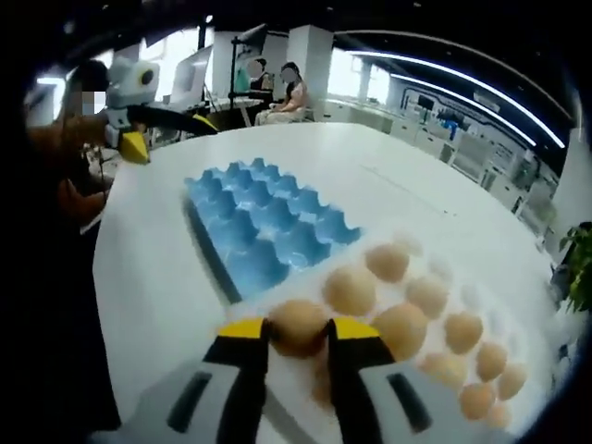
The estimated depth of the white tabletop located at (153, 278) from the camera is 6.6 in.
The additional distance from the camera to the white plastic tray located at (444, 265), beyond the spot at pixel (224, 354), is 4.4 in.
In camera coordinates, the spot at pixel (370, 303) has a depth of 5.1 in.
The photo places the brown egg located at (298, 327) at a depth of 4.0 in.
